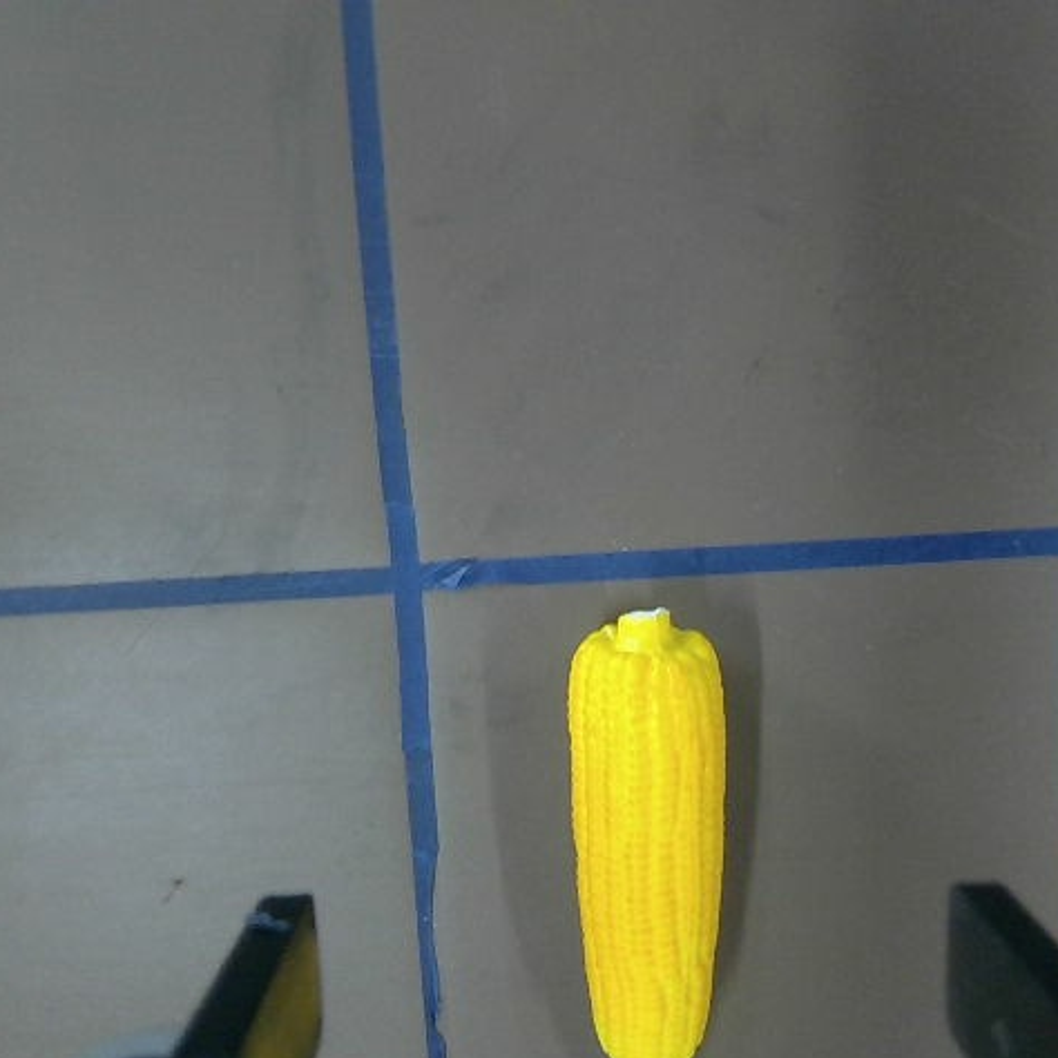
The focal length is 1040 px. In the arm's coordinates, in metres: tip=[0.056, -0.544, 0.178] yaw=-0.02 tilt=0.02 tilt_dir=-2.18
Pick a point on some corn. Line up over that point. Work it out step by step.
Corn: at (646, 686)
Where the gripper would land: (598, 656)
Error right in the image ~ 0.014 m
Error up in the image ~ -0.007 m
Image right, in the arm's axes = (cos(yaw), sin(yaw)) = (cos(-0.02), sin(-0.02)) = (1.000, -0.020)
Image up, in the arm's axes = (-sin(yaw), cos(yaw)) = (0.020, 1.000)
Move = error right * image right + error up * image up = 0.014 * (1.000, -0.020) + (-0.007) * (0.020, 1.000) = (0.014, -0.007) m
Goal = tip + move = (0.056, -0.544) + (0.014, -0.007) = (0.070, -0.551) m
Distance to move = sqrt(0.014**2 + (-0.007)**2) = 0.016 m
Already lined up (within 0.02 m)? 0.016 < 0.02, so yes
